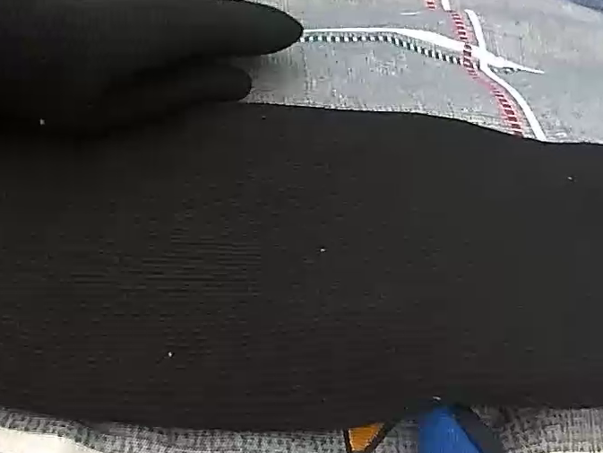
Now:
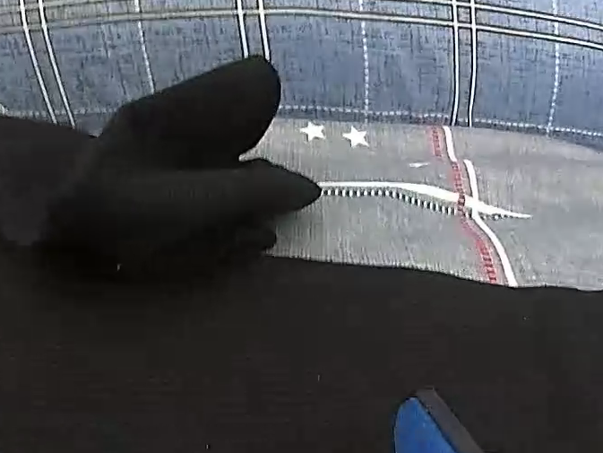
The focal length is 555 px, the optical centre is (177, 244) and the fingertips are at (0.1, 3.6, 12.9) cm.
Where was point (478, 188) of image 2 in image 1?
[485, 39]
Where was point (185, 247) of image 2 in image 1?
[130, 91]
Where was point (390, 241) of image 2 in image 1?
[390, 88]
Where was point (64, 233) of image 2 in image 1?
out of view
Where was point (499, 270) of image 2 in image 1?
[524, 123]
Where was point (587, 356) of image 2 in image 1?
out of view
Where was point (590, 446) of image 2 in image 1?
out of view
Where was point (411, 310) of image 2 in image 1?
[426, 171]
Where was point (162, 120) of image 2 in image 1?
out of view
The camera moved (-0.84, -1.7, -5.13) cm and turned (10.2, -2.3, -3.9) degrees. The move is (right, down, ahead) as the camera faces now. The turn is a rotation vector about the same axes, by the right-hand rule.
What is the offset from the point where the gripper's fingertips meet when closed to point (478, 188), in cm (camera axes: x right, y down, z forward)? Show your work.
Match in image 1: (485, 39)
Lens distortion: too large to triangulate
Estimated depth ≈ 29.9 cm
Right of the camera ≈ 18.2 cm
Down from the camera ≈ -3.4 cm
Offset = (right, down, depth) - fingertips = (18.2, -3.4, 29.9) - (0.1, 3.6, 12.9) = (18.1, -7.0, 17.0) cm
If I closed now, would that point be between the fingertips? no
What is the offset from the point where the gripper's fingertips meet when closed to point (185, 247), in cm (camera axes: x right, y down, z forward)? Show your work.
Match in image 1: (130, 91)
Lens distortion: small
Corrected for the turn = (130, 91) rotated by (-10.2, 2.3, 3.9) degrees = (160, 192)
Parallax in y = 192 - 247 = -55 px
Pixels from centre = 192 - 244 = -52 px
Depth = (focal length * move down - pixels from centre * move ahead) / parallax = (555 * (-1.7) - (-52) * (-5.13)) / (-55) = (-943.5 - 266.76) / (-55) = -1210.26 / (-55) = 22.0 cm
Right of the camera = (x - centre x) * depth / focal length = (185 - 177) * 22.0 / 555 = 0.3 cm
Down from the camera = (y - centre y) * depth / focal length = (247 - 244) * 22.0 / 555 = 0.1 cm
Offset = (right, down, depth) - fingertips = (0.3, 0.1, 22.0) - (0.1, 3.6, 12.9) = (0.2, -3.5, 9.1) cm
If I closed now, would that point be between the fingertips? no
